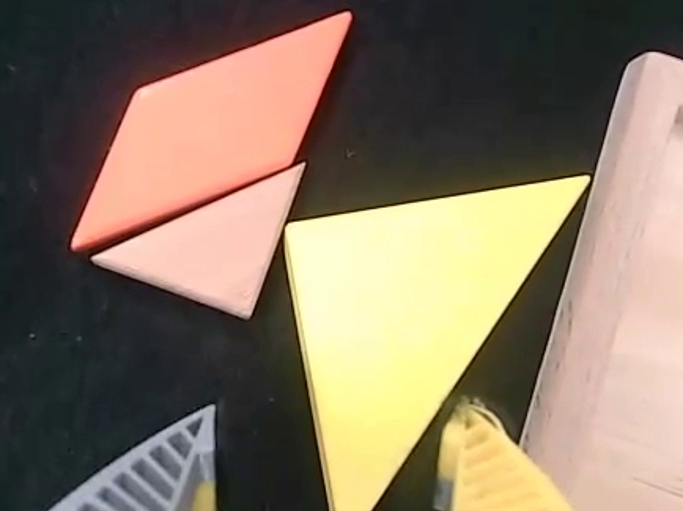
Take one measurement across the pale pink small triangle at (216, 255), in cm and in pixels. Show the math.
Physical span ≈ 2.4 cm
Edge pixels: (196, 209), (245, 318)
Span in pixels = √((245 − 196)² + (318 − 209)²) = 120 px
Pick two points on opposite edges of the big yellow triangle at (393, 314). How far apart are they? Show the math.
Physical span ≈ 4.5 cm
Edge pixels: (285, 243), (468, 364)
Span in pixels = √((468 − 285)² + (364 − 243)²) = 219 px
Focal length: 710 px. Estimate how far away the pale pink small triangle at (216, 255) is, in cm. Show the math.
Distance from the camera = focal length × physical span ÷ span in pixels = 710 × 2.4 ÷ 120 = 14.2 cm
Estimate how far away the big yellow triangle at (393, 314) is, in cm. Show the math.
Distance from the camera = focal length × physical span ÷ span in pixels = 710 × 4.5 ÷ 219 = 14.6 cm
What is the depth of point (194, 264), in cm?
14.4
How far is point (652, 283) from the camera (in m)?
0.158
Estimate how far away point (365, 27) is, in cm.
15.5
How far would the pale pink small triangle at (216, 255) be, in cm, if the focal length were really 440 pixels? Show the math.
Distance from the camera = focal length × physical span ÷ span in pixels = 440 × 2.4 ÷ 120 = 8.8 cm
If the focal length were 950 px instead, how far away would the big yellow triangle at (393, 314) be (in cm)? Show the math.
Distance from the camera = focal length × physical span ÷ span in pixels = 950 × 4.5 ÷ 219 = 19.5 cm
